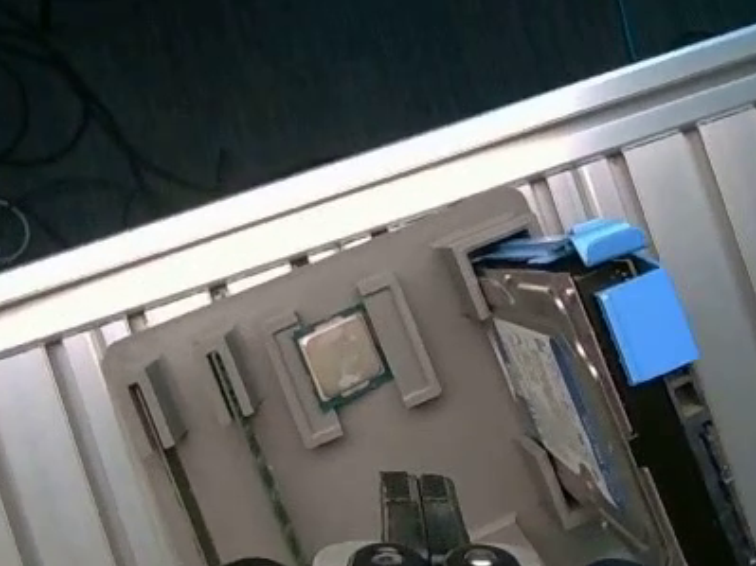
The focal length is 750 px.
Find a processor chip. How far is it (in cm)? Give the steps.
Position in the image: (340, 349)
Endpoints: (328, 321), (357, 395)
Span in pixels = √((357 − 328)² + (395 − 321)²) = 79 px
Physical span ≈ 3.6 cm
Depth = focal length × physical span / span in pixels = 750 × 3.6 / 79 = 34.2 cm
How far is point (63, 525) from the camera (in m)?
0.340
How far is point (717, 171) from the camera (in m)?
0.361
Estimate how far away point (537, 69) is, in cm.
118.5
